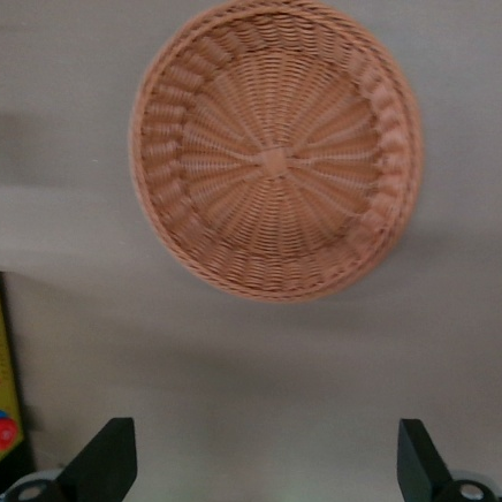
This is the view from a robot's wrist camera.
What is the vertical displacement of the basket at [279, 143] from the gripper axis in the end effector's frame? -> Up 0.15m.
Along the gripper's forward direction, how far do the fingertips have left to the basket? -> 0.34m.
